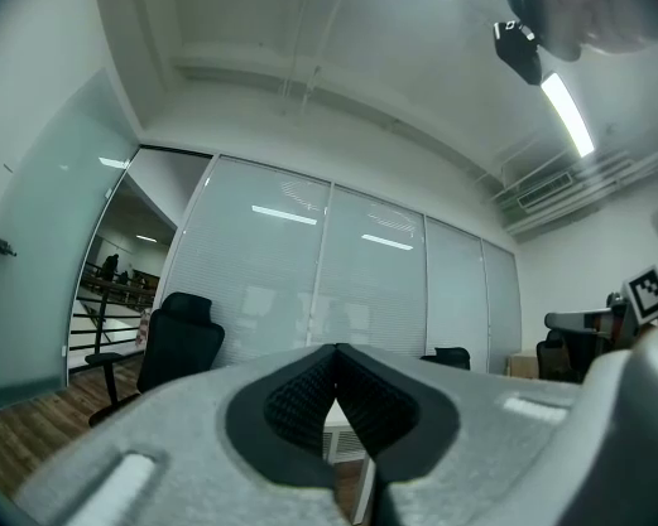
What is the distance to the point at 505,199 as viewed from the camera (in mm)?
2621

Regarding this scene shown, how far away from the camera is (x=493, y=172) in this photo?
7.247ft

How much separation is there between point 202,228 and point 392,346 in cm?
179.4

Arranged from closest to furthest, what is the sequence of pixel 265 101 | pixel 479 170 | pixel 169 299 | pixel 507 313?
pixel 169 299, pixel 265 101, pixel 507 313, pixel 479 170

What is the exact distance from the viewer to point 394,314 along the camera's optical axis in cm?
157.7

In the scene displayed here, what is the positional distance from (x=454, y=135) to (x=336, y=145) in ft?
5.180

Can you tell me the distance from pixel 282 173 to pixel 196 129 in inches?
41.94

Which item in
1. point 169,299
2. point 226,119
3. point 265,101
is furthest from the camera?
point 265,101

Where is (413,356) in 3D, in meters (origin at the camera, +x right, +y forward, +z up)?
(0.751, 1.534, -0.850)

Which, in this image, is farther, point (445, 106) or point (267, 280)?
point (445, 106)

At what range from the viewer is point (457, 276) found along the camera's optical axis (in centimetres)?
191.8

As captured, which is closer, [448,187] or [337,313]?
[337,313]

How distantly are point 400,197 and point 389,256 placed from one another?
74.1 centimetres

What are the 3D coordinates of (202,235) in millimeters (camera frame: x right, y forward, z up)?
(-959, 1300, 203)

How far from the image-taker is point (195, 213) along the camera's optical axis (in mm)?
1313

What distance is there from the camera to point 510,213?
8.702 ft

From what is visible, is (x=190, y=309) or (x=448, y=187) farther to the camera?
(x=448, y=187)

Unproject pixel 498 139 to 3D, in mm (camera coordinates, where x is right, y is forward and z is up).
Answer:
(2272, 1728, 1662)

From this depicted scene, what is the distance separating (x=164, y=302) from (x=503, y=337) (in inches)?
144.14

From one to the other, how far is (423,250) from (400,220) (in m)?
0.399

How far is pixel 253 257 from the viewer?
1374 millimetres

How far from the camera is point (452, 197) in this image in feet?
7.417

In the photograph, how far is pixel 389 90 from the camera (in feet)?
5.150
